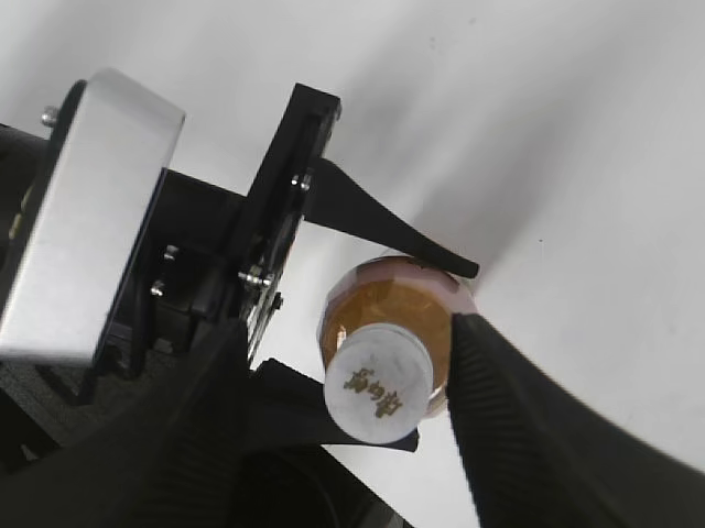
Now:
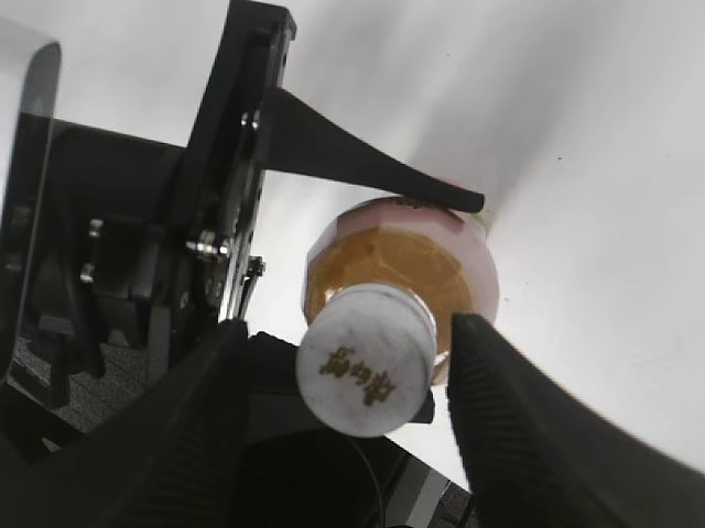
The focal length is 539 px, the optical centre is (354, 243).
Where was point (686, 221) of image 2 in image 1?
[647, 309]
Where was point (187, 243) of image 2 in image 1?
[239, 273]
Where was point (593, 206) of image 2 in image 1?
[567, 286]
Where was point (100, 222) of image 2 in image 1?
[175, 248]
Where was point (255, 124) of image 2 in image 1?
[303, 185]
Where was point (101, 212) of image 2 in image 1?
[176, 241]
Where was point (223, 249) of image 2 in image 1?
[266, 281]
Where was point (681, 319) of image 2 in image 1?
[636, 397]
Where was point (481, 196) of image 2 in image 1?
[476, 265]
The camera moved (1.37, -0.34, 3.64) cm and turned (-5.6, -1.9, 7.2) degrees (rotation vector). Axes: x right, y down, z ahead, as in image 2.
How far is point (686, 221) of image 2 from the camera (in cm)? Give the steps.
Match in image 1: (647, 309)
Lens distortion: small
Corrected for the turn = (647, 309) rotated by (5.6, 1.9, -7.2) degrees = (672, 218)
Disparity in x = 672 - 686 = -14 px
Pixels from centre = 672 - 354 = 318 px
Depth = (focal length * move right - pixels from centre * move ahead) / disparity = (539 * 1.37 - 318 * 3.64) / (-14) = (738.43 - 1157.52) / (-14) = -419.09 / (-14) = 29.9 cm
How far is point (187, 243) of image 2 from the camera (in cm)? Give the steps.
Match in image 1: (239, 273)
Lens distortion: small
Corrected for the turn = (239, 273) rotated by (5.6, 1.9, -7.2) degrees = (259, 233)
Disparity in x = 259 - 187 = 72 px
Pixels from centre = 259 - 354 = -95 px
Depth = (focal length * move right - pixels from centre * move ahead) / disparity = (539 * 1.37 - (-95) * 3.64) / 72 = (738.43 - (-345.8)) / 72 = 1084.23 / 72 = 15.1 cm
